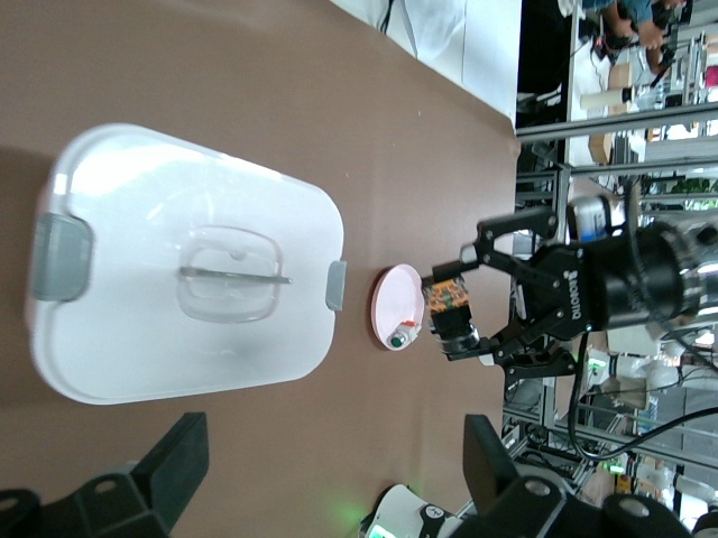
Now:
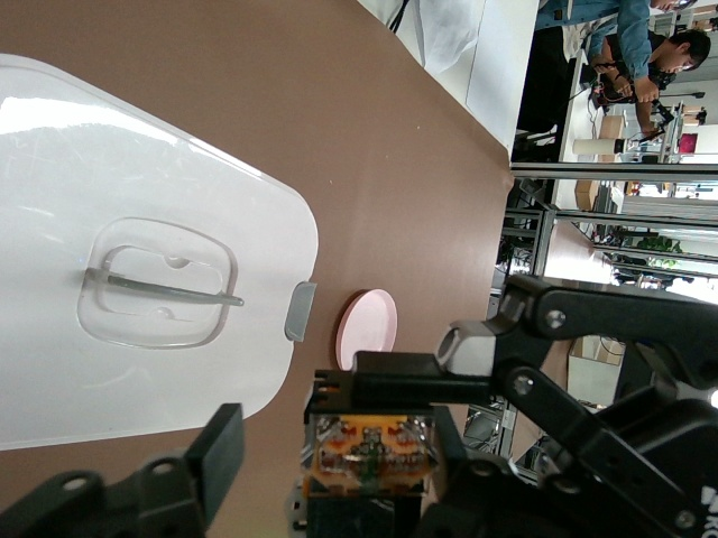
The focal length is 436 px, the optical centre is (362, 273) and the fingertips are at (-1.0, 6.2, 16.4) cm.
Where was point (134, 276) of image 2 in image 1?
[211, 268]
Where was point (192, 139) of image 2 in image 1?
[234, 159]
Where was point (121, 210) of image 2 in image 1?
[196, 221]
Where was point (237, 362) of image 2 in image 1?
[293, 329]
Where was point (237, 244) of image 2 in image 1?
[280, 237]
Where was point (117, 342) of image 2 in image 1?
[207, 320]
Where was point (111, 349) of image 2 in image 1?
[204, 325]
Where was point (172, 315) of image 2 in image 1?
[241, 296]
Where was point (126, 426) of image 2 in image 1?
[222, 382]
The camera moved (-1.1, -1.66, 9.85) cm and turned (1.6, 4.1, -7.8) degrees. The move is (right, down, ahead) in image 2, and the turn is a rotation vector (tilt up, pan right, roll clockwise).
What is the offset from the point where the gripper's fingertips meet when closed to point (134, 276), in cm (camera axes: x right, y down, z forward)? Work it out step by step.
Match in image 1: (211, 268)
Lens distortion: small
Corrected for the turn = (211, 268) rotated by (-1.6, -4.1, 7.8) degrees = (177, 257)
Shift in x = 177 - 134 = 43 px
Pixels from centre = 177 - 362 = -185 px
Depth = (focal length * move right - pixels from centre * move ahead) / shift = (436 * (-1.1) - (-185) * 9.85) / 43 = (-479.6 - (-1822.25)) / 43 = 1342.65 / 43 = 31.2 cm
Right of the camera ~ -16.5 cm
Down from the camera ~ 0.2 cm
Offset = (right, down, depth) - fingertips = (-16.5, 0.2, 31.2) - (-1.0, 6.2, 16.4) = (-15.5, -6.0, 14.8) cm
Would closing now pinch that exact spot? no
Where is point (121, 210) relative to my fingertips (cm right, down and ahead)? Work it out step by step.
Match in image 1: (196, 221)
Lens distortion: small
Corrected for the turn = (196, 221) rotated by (-1.6, -4.1, 7.8) degrees = (168, 207)
Shift in x = 168 - 121 = 47 px
Pixels from centre = 168 - 362 = -194 px
Depth = (focal length * move right - pixels from centre * move ahead) / shift = (436 * (-1.1) - (-194) * 9.85) / 47 = (-479.6 - (-1910.9)) / 47 = 1431.3 / 47 = 30.5 cm
Right of the camera ~ -17.1 cm
Down from the camera ~ -4.5 cm
Offset = (right, down, depth) - fingertips = (-17.1, -4.5, 30.5) - (-1.0, 6.2, 16.4) = (-16.1, -10.7, 14.1) cm
Would closing now pinch that exact spot? no
